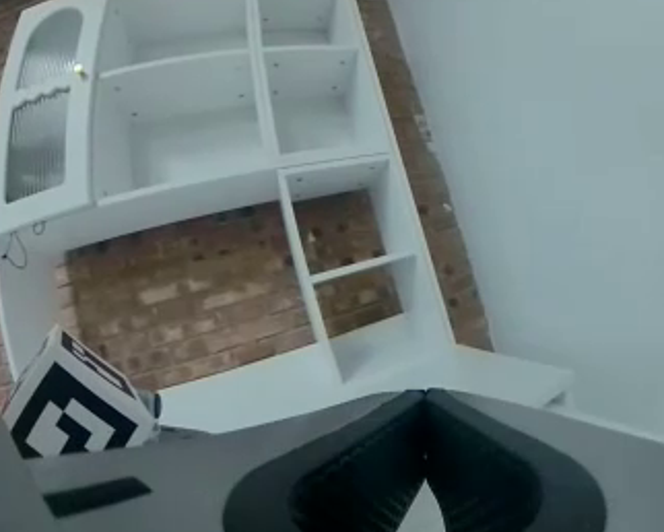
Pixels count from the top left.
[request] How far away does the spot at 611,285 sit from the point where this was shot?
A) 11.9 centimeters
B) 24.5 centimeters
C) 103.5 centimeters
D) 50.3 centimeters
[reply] D)
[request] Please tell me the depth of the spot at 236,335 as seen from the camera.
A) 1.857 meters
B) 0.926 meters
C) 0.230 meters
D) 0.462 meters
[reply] B)
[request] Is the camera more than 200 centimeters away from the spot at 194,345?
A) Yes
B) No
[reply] B)
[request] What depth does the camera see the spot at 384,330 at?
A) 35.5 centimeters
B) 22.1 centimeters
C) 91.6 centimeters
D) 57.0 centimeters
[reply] C)
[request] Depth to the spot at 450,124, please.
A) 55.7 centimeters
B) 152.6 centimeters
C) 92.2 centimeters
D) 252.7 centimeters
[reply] C)
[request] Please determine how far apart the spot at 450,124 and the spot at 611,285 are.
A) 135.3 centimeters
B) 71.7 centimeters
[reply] B)
